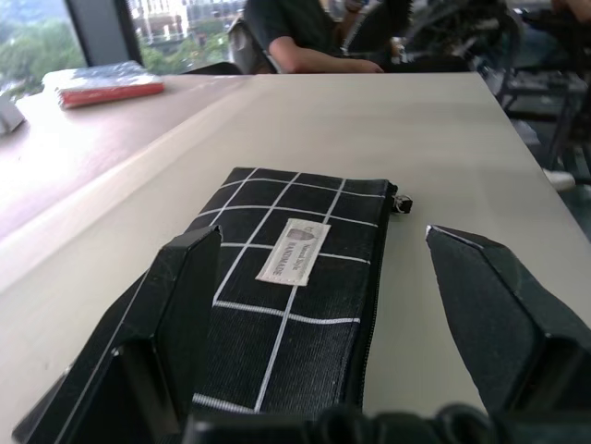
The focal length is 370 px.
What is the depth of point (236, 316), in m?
0.161
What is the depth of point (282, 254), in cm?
19.3
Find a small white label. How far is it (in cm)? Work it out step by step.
Position in the image: (293, 250)
Edge pixels: (275, 244), (314, 261)
Apparent size = √((314 − 275)² + (261 − 244)²) = 43 px
Physical size ≈ 2.4 cm
Distance = focal length × physical size ÷ apparent size = 370 × 2.4 ÷ 43 = 20.7 cm
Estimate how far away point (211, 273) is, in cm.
9.0
